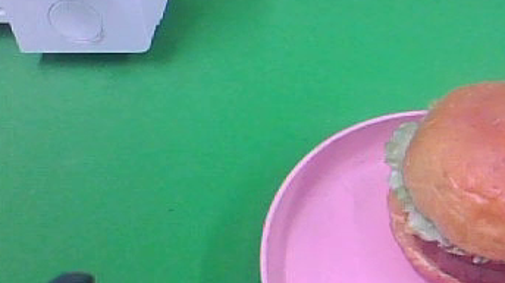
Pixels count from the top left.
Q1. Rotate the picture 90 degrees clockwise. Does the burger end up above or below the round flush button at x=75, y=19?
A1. Below.

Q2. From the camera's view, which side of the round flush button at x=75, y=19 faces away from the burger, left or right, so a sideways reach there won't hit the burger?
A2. Left.

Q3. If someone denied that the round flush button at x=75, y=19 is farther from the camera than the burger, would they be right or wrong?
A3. Wrong.

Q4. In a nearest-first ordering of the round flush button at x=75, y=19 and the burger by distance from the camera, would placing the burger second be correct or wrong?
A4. Wrong.

